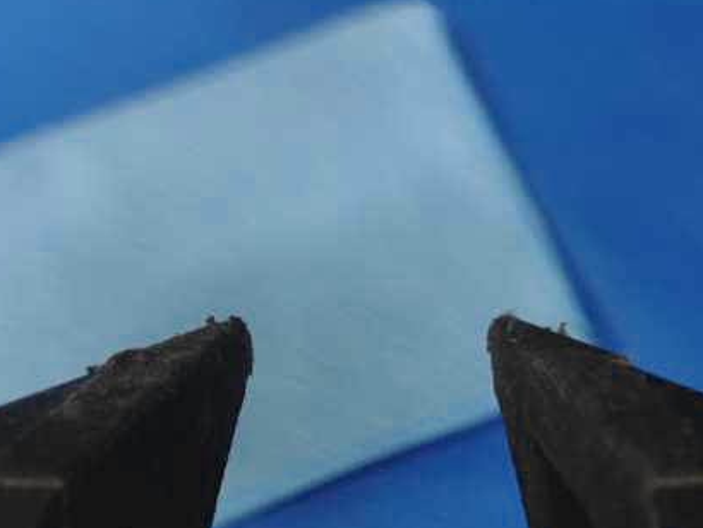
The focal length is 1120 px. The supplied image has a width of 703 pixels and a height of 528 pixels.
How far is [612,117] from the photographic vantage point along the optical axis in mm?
378

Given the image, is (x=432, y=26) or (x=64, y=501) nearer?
(x=64, y=501)

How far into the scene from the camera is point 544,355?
0.427 feet

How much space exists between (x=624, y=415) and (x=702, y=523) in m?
0.025

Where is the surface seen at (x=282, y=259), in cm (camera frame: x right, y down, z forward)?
(-2.2, -0.1, 35.2)

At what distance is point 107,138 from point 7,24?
0.230ft

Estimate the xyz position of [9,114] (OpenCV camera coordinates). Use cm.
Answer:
(-11.8, -5.2, 39.0)

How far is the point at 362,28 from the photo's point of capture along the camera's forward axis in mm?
392

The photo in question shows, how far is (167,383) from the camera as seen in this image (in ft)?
0.392

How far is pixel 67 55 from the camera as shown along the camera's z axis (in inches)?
15.70

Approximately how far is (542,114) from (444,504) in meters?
0.141

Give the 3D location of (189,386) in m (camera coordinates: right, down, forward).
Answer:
(-0.018, 0.014, 0.126)

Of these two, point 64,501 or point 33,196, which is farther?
point 33,196

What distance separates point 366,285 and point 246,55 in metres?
0.100

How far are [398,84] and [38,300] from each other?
138 mm

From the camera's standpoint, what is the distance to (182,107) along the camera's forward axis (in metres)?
0.377

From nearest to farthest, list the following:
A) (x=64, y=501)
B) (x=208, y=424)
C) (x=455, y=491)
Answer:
(x=64, y=501) < (x=208, y=424) < (x=455, y=491)

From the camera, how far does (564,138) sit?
37.5cm

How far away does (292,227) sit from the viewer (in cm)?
35.7

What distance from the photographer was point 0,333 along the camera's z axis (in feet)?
1.111

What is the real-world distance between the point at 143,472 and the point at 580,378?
47mm

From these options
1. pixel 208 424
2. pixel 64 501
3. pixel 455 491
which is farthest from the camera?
pixel 455 491
